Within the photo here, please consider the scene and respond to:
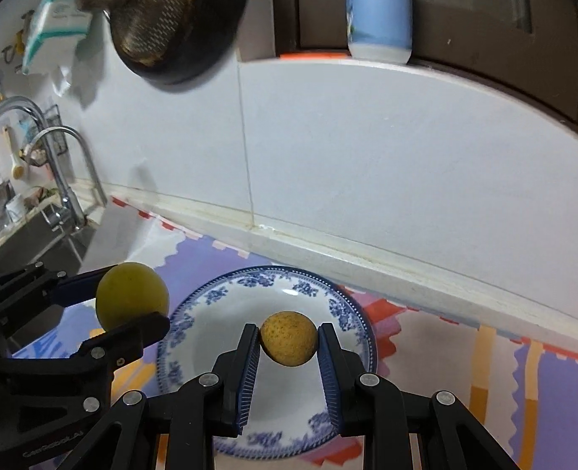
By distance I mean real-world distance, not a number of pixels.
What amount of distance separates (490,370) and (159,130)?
520 millimetres

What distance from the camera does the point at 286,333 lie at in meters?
0.104

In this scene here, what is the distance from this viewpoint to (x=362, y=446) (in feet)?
0.511

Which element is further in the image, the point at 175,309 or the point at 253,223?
the point at 253,223

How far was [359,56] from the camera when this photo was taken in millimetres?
183

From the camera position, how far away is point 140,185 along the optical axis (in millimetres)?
421

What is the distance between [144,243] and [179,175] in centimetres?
12.7

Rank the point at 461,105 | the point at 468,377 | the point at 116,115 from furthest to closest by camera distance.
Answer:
1. the point at 116,115
2. the point at 468,377
3. the point at 461,105

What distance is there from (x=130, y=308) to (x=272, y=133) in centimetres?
20.8

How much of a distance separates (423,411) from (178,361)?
230 millimetres

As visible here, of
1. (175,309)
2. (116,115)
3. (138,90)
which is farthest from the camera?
(116,115)

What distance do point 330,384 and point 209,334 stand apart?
20.2cm

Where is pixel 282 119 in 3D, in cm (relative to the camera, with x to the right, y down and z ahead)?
(-0.6, -11.4, 23.7)

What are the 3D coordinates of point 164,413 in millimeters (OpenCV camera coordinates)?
(-39, 54, 59)

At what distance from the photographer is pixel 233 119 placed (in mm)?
261

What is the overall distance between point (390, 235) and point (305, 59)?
192 mm

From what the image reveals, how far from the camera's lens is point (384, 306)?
26.7cm

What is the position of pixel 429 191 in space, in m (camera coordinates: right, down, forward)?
(0.127, -0.042, 0.207)

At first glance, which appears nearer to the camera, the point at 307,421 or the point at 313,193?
the point at 307,421

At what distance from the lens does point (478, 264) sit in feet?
0.705

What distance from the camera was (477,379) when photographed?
0.609 ft

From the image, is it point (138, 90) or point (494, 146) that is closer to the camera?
point (494, 146)

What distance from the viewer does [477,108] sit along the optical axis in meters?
0.146
